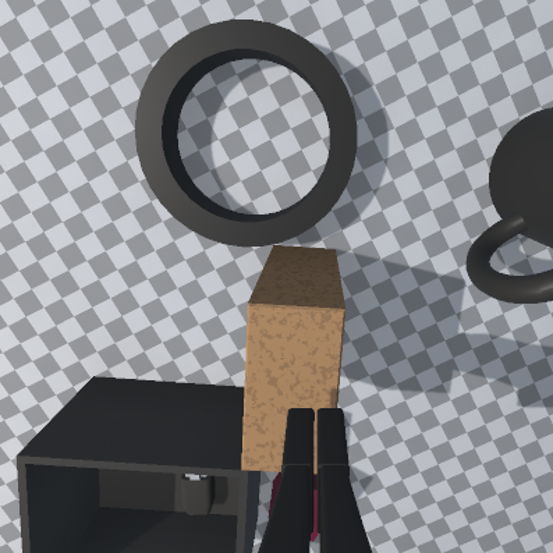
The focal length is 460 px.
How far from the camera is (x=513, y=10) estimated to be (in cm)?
19.6

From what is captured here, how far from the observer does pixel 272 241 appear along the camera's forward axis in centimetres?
21.4

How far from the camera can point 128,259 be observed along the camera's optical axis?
24.9 centimetres

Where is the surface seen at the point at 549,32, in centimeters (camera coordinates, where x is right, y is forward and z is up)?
(13.0, 19.7, 11.7)

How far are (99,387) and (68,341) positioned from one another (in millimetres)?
31

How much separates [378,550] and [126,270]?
0.737 ft

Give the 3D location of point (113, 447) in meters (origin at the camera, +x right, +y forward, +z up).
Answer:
(-0.070, 0.212, -0.073)

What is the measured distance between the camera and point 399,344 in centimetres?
24.9

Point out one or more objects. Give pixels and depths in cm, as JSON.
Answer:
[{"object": "plug", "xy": [198, 493], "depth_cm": 26.8}, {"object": "box", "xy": [290, 348], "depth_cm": 15.6}, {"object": "bin", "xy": [137, 518], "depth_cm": 28.2}]

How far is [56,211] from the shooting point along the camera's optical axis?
0.802 ft

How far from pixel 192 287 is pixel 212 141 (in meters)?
0.078

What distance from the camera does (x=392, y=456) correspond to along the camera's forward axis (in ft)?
0.881

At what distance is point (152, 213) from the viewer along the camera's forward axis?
0.240 m

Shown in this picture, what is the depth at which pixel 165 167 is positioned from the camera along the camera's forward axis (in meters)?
0.209
